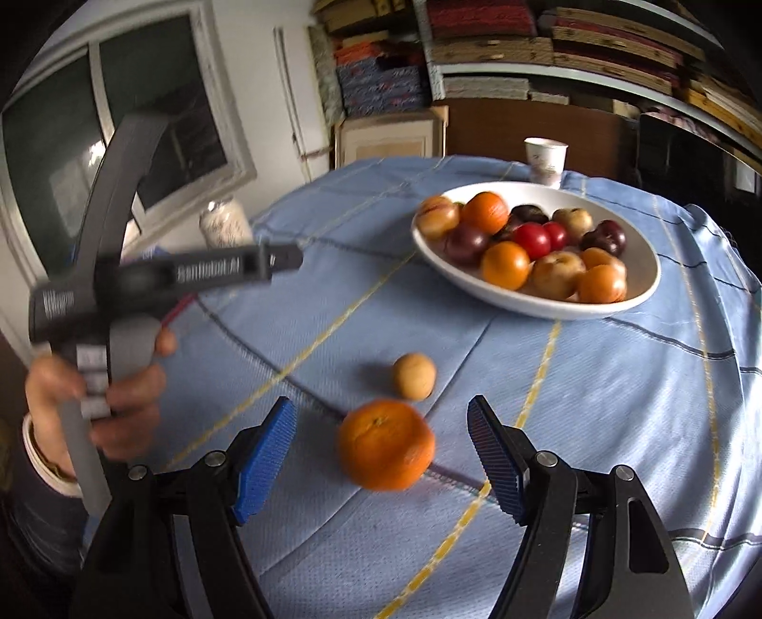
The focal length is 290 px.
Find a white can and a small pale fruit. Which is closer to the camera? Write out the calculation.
White can: pixel (223, 222), depth ≈ 31.4 cm
Small pale fruit: pixel (414, 370), depth ≈ 16.6 cm
Depths: 16.6 < 31.4
Closer to the camera: small pale fruit
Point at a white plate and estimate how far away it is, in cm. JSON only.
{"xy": [472, 282], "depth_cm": 19.3}
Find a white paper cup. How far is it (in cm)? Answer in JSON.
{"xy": [546, 155], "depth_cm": 35.3}
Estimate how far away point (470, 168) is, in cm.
51.2
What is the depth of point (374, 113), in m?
1.321
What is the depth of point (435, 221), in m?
0.246
